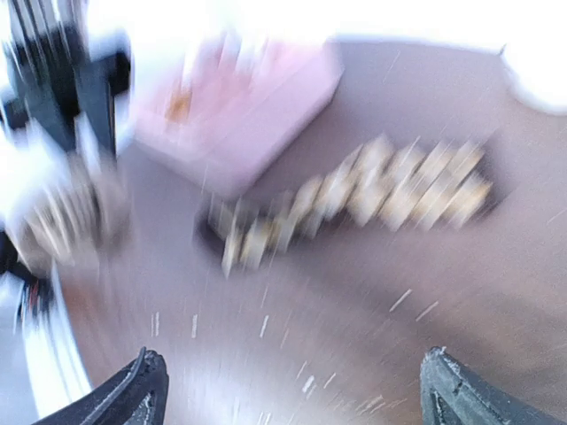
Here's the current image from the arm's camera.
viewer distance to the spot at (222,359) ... 9 in
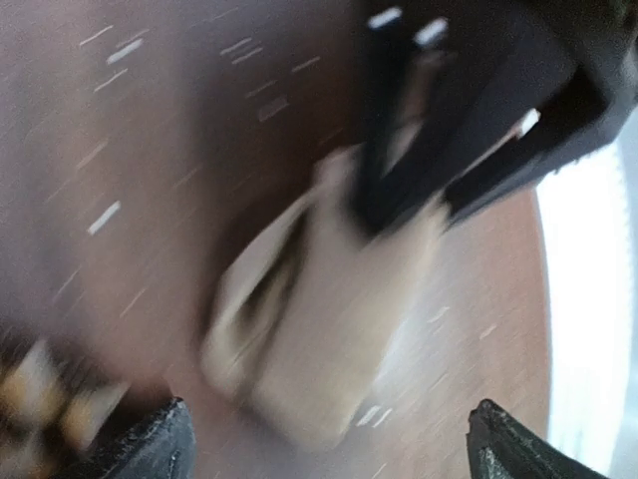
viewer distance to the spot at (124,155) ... 4 in
